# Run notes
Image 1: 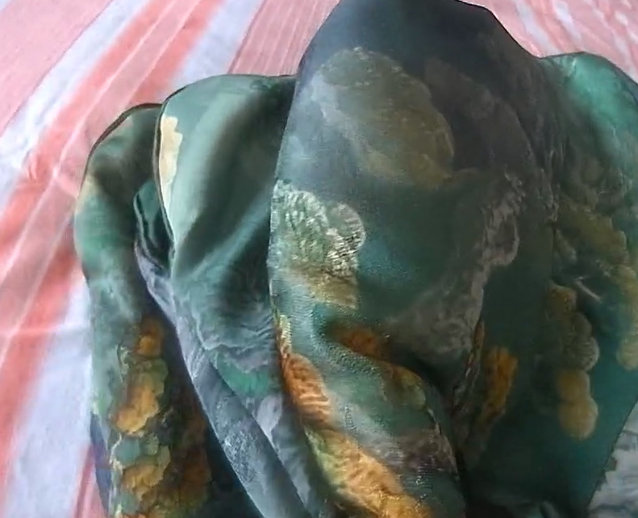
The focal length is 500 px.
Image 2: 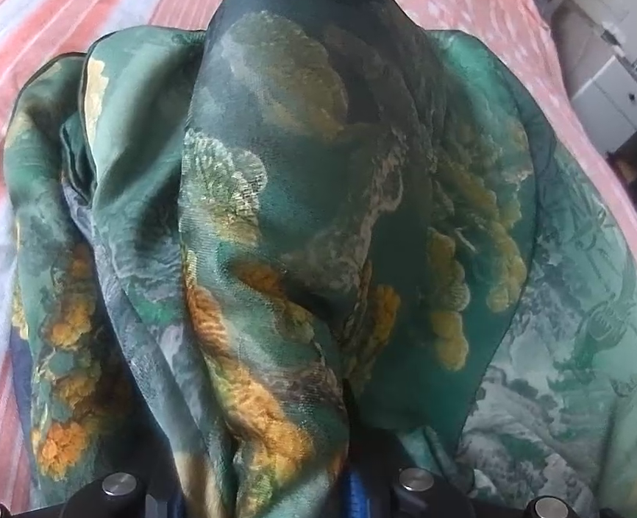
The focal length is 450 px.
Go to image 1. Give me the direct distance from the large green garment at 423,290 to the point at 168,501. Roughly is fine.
71 millimetres
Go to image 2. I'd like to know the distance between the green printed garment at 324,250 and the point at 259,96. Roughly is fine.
34 millimetres
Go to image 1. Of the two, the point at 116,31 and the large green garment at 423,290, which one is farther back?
the point at 116,31
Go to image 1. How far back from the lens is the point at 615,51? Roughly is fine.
588 millimetres
